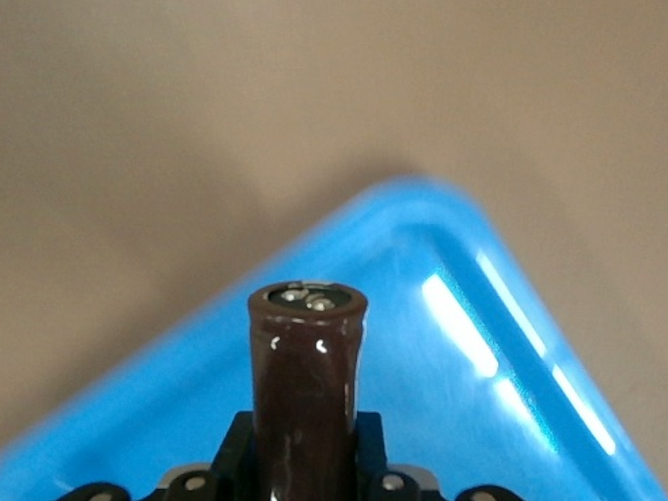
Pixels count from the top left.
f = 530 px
the dark brown capacitor located at x=304, y=398 depth - 12.7 centimetres
the tray floor located at x=497, y=394 distance from viewpoint - 25.9 centimetres
camera-to-spot at pixel x=403, y=424 distance - 26.0 centimetres
